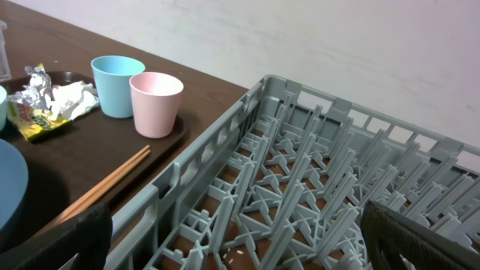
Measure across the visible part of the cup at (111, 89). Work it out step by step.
True size ≈ 9.7 cm
Endpoints: (105, 113), (120, 56)
Apparent size = √((120 - 105)² + (113 - 56)²) = 59 px
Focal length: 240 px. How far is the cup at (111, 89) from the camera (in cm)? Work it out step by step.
Distance = focal length · true size / apparent size = 240 · 9.7 / 59 = 39.5 cm
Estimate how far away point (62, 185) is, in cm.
27.7
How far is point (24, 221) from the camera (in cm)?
23.5
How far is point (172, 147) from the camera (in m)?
0.372
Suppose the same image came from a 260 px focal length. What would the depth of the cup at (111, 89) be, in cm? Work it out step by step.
Distance = focal length · true size / apparent size = 260 · 9.7 / 59 = 42.7 cm
